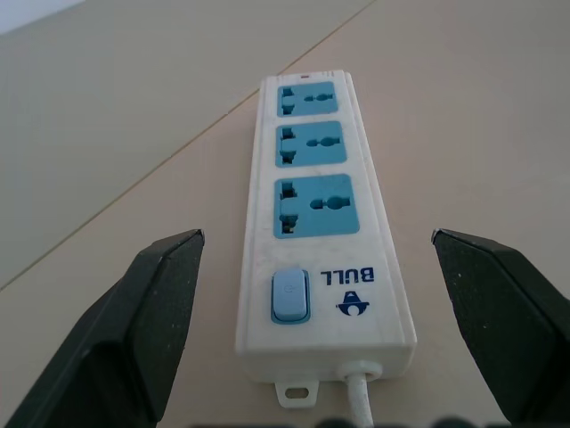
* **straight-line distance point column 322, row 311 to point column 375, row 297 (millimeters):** 17
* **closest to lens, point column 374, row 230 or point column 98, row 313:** point column 98, row 313
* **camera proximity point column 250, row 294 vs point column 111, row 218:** point column 250, row 294
